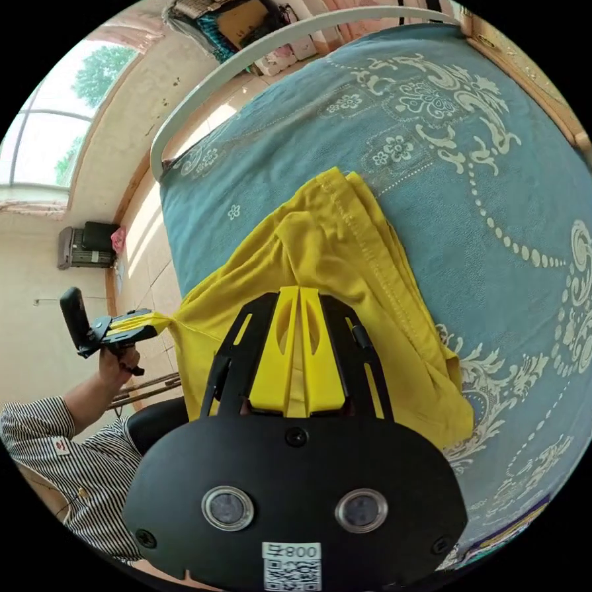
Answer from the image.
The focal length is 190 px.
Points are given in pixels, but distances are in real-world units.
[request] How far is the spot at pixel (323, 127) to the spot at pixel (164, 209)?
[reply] approx. 36.1 centimetres
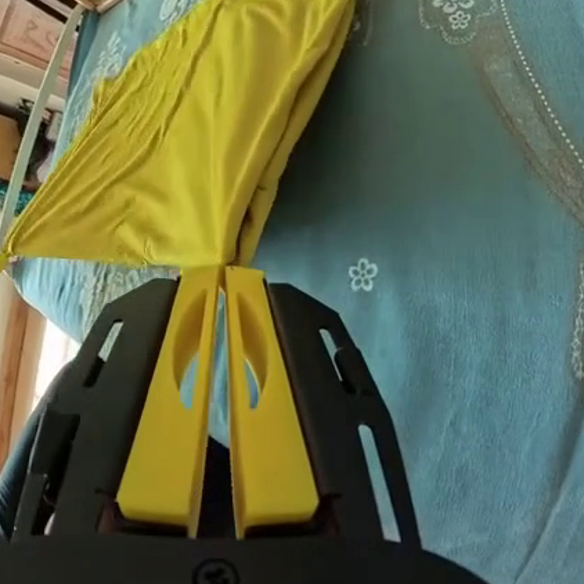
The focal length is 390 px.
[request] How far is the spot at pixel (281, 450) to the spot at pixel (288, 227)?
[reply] approx. 25.1 centimetres
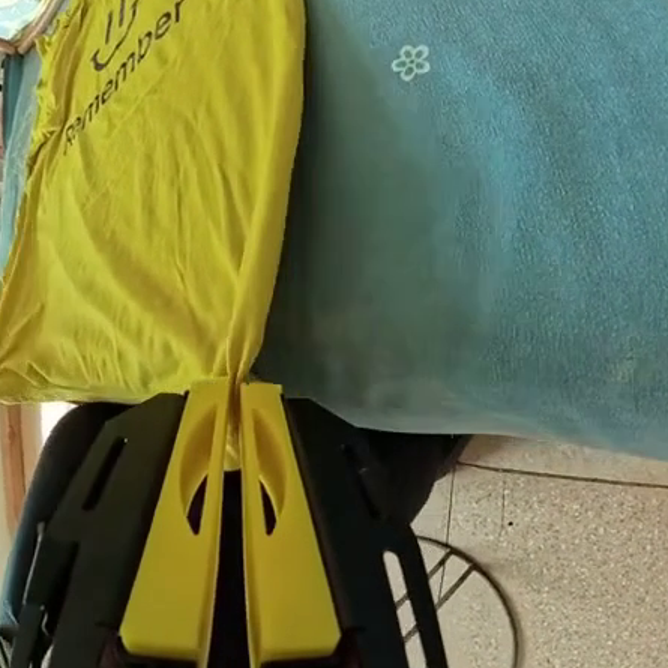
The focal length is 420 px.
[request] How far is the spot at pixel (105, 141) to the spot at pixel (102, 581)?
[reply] approx. 48.1 centimetres
